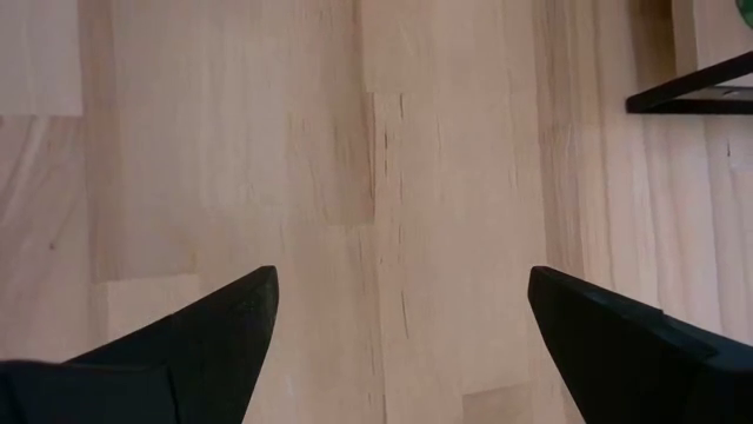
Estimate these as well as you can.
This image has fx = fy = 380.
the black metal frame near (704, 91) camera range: 22 cm.
